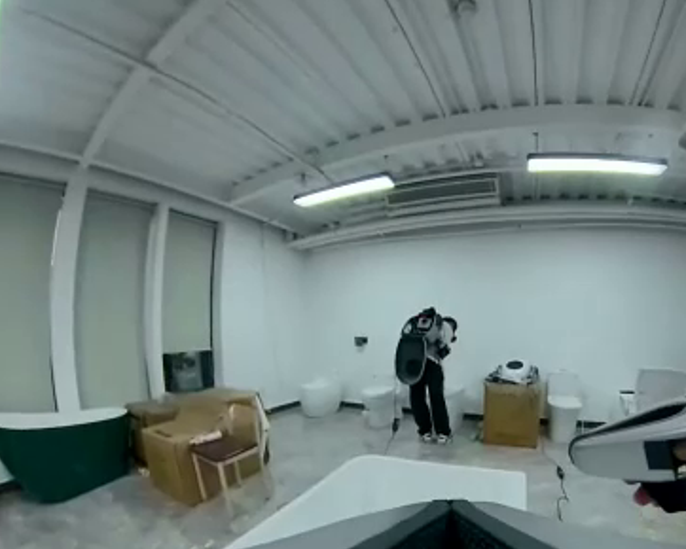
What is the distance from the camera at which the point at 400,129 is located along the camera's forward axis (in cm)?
254.2

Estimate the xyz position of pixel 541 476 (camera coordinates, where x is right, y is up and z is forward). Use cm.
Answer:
(148.2, -156.0, 148.4)

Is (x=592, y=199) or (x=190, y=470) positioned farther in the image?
(x=592, y=199)

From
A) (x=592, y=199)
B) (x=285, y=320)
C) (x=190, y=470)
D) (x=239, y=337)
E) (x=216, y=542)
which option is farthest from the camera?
(x=285, y=320)

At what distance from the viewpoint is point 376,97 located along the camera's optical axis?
7.446 feet

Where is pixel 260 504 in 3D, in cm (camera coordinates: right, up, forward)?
(-69.5, -150.5, 164.5)

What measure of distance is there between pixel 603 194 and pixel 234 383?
208.89 inches

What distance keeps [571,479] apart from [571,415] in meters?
0.912

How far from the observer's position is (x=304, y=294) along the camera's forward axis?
197.00 inches

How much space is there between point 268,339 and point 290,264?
127.0 cm

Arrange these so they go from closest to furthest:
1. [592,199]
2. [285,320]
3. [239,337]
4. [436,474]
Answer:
[436,474] < [592,199] < [239,337] < [285,320]

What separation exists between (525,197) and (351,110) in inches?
93.79

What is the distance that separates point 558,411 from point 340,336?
3.287m

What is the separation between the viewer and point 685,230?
76.56 inches

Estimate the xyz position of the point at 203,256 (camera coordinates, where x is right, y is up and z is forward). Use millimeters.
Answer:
(-1798, 281, 3900)

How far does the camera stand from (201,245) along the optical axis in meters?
3.902

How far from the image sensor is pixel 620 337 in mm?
2238

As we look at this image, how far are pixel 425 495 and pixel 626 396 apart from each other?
2.633 m

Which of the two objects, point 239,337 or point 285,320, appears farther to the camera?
point 285,320

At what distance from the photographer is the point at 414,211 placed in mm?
3474

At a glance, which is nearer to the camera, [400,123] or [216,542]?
[216,542]

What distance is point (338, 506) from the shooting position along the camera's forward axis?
0.903 metres

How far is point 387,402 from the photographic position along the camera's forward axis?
3285 millimetres
